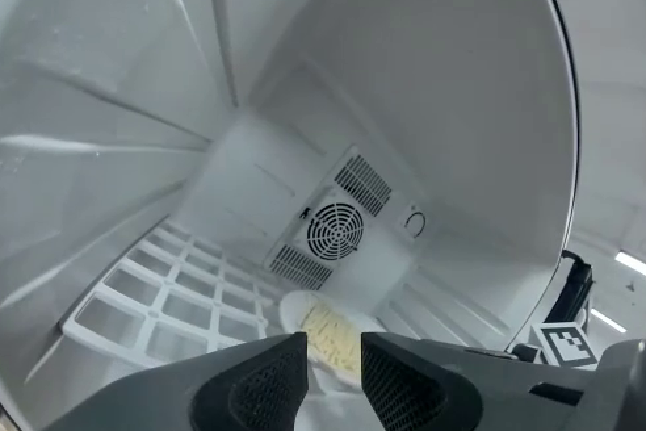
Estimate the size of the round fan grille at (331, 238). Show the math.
Actual size ≈ 8.3 cm
Endpoints: (323, 260), (346, 202)
Size in pixels = √((346 - 323)² + (260 - 202)²) = 62 px
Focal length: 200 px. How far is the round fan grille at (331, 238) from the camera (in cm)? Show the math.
Distance = focal length · actual size / size in pixels = 200 · 8.3 / 62 = 26.8 cm
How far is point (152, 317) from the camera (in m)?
0.079
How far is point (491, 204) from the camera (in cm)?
19.0
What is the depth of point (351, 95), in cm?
19.2
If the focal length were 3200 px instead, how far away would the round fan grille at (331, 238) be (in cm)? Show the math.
Distance = focal length · actual size / size in pixels = 3200 · 8.3 / 62 = 428.4 cm
